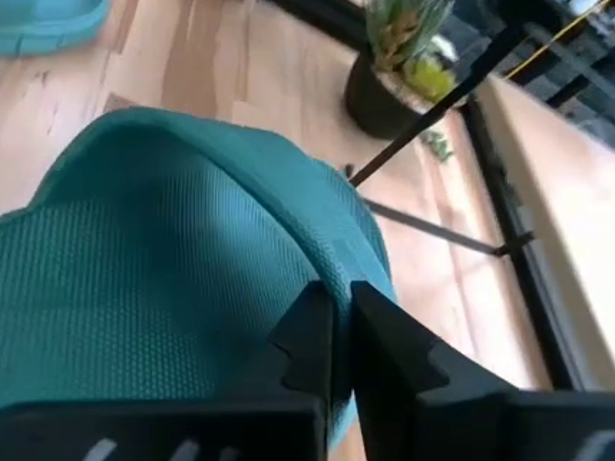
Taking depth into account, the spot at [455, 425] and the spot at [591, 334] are 17.5 centimetres apart.
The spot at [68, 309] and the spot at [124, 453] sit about 10.7 centimetres from each other.
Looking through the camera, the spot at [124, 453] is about 3.6 centimetres away.
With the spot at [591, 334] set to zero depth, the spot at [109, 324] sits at -6.0 centimetres.
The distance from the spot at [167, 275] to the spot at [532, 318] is 40.4 centimetres.
